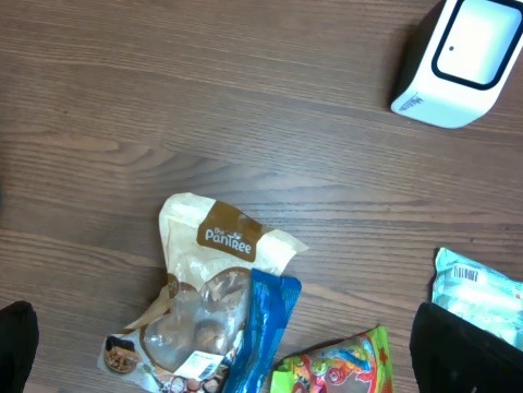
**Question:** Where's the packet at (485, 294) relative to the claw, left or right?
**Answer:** It's right for the packet at (485, 294).

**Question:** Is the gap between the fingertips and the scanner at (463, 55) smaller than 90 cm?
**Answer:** Yes

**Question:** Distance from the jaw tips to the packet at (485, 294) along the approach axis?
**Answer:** 23.5 cm along the approach axis.

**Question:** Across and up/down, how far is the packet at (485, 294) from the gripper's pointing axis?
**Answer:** The gripper should go 29.8 cm right and 19.7 cm down.

